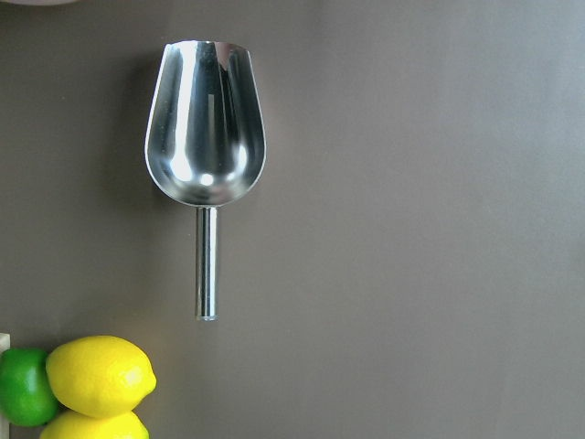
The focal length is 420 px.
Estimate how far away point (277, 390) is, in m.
0.431
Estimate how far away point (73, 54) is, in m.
0.363
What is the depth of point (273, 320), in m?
0.420
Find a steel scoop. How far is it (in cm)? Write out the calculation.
Position in the image: (206, 146)
Endpoints: (205, 41), (205, 319)
Size in the image = 319 − 41 = 278 px
True size ≈ 23.8 cm
Distance = focal length × true size ÷ size in the image = 420 × 23.8 ÷ 278 = 36.0 cm
